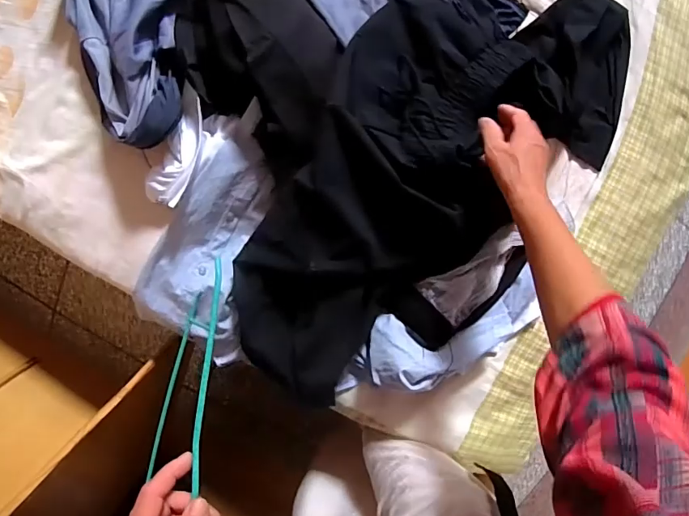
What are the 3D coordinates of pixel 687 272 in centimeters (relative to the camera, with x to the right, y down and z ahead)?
(96.6, 2.3, 115.2)

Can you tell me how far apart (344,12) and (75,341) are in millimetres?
1152

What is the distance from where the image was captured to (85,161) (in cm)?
65.5

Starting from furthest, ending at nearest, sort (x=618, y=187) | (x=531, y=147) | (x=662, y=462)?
1. (x=618, y=187)
2. (x=531, y=147)
3. (x=662, y=462)

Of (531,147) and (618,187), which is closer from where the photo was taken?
(531,147)

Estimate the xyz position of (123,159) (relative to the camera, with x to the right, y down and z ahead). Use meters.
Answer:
(-0.313, -0.145, 0.652)

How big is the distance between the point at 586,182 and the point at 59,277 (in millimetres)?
1273

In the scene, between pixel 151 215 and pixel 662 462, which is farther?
pixel 151 215

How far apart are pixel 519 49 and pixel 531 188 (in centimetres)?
23.6

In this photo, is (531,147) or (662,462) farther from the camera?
(531,147)

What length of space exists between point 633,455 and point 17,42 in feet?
3.082

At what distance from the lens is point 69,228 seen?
2.235ft

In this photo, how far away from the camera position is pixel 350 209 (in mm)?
546

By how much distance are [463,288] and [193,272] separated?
0.363 meters

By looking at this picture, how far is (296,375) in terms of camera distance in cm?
64.8

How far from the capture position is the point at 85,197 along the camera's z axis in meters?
0.670

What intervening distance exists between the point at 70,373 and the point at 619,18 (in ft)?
4.795

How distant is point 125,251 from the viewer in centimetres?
68.9

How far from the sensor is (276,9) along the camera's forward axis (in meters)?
0.516

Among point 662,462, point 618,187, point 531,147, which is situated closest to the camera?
point 662,462

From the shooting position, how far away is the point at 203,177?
2.022ft

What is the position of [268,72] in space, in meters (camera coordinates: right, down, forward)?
(-0.083, -0.208, 0.524)

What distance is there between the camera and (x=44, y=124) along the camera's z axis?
0.648m
